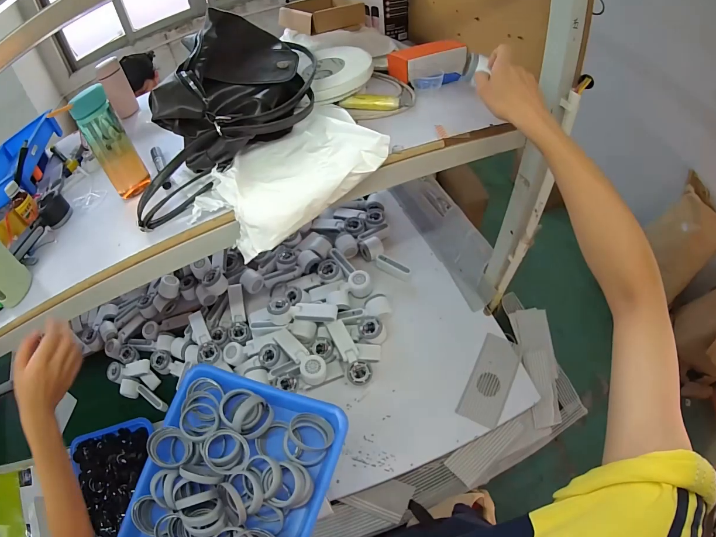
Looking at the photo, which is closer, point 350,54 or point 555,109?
point 555,109

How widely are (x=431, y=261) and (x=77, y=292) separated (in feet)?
2.78

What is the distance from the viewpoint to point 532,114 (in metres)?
0.35

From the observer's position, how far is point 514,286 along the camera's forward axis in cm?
167.8

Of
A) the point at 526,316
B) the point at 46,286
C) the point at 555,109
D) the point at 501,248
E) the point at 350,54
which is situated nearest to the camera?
the point at 46,286

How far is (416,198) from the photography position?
45.36 inches

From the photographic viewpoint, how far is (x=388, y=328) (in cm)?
88.7

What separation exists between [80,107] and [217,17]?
10.55 inches

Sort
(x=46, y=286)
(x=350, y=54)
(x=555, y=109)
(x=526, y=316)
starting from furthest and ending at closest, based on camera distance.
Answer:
(x=526, y=316), (x=350, y=54), (x=555, y=109), (x=46, y=286)

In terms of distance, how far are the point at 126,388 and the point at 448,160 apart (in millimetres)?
949

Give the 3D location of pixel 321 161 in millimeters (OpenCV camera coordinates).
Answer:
(-46, -139, 450)

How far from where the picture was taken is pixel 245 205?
426 millimetres

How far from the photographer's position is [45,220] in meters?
0.46

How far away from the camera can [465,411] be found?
75.5 cm

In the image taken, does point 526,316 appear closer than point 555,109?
No

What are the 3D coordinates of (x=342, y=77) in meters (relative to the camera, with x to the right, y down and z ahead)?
(-0.020, -0.318, 0.540)

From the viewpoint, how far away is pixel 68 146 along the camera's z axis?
0.65 m

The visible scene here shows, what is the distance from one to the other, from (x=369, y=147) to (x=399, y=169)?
77 millimetres

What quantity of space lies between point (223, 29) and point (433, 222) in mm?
781

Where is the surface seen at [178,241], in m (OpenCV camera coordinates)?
(-0.236, -0.038, 0.435)

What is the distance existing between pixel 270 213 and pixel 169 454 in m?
0.37

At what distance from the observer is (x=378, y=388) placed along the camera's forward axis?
0.80 m
